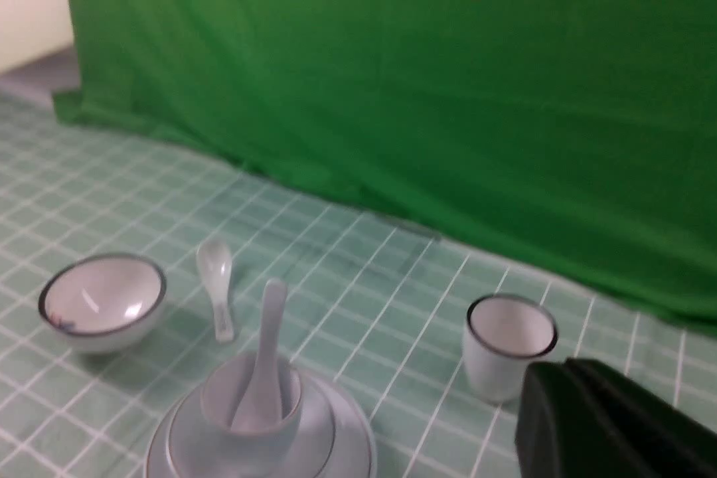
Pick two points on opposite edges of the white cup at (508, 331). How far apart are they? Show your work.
Physical span ≈ 9.3 cm
Opposite edges: (470, 383), (531, 301)
Span in the image = √((531 − 470)² + (383 − 301)²) = 102 px
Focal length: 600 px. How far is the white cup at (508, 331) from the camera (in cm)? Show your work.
Depth = focal length × physical span ÷ span in the image = 600 × 9.3 ÷ 102 = 54.7 cm
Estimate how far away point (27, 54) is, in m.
1.192
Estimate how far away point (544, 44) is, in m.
0.594
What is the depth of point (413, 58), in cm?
66.1
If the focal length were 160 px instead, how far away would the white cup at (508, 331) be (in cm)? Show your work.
Depth = focal length × physical span ÷ span in the image = 160 × 9.3 ÷ 102 = 14.6 cm
